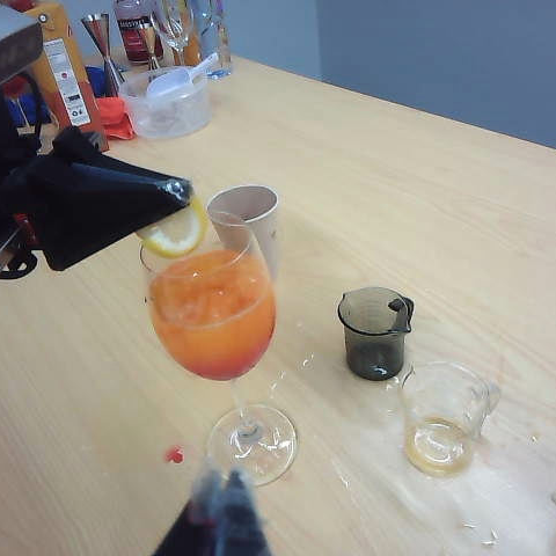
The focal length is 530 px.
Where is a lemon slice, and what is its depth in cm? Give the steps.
Position in the image: (173, 236)
Edges: (150, 249), (206, 215)
Size in the image = √((206 - 150)² + (249 - 215)²) = 66 px
Physical size ≈ 4.0 cm
Distance from the camera = focal length · physical size / size in the image = 530 · 4.0 / 66 = 32.1 cm
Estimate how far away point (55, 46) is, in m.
0.769
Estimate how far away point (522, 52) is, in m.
1.598
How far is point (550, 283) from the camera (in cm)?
52.1
